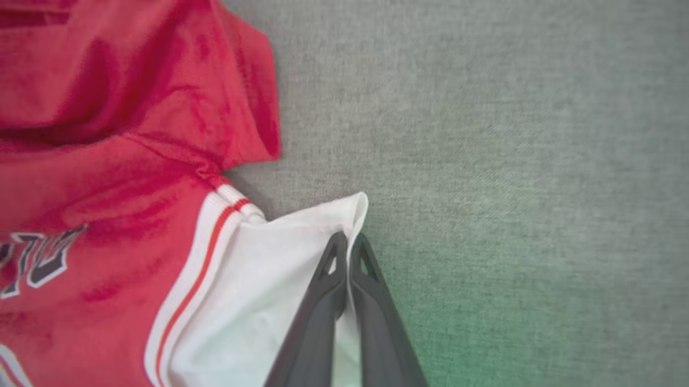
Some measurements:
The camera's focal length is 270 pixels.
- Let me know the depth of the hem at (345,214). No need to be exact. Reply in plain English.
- Measured from the camera, the hem at (345,214) is 10 cm away.
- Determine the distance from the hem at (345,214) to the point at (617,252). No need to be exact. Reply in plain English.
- From the hem at (345,214) to the point at (617,252) it is 9 cm.
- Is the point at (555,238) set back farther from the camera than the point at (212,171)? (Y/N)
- N
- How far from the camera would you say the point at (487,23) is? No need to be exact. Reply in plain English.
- Looking through the camera, the point at (487,23) is about 10 cm away.
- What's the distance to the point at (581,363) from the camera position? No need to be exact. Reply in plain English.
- From the viewpoint of this photo, the point at (581,363) is 9 cm away.
